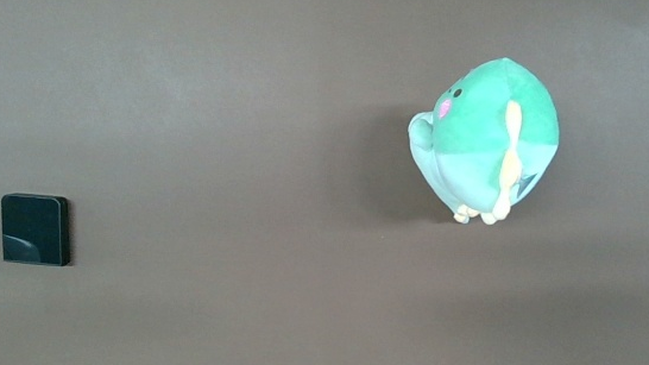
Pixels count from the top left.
the phone depth value: 0.55 m
width across the phone: 0.08 m
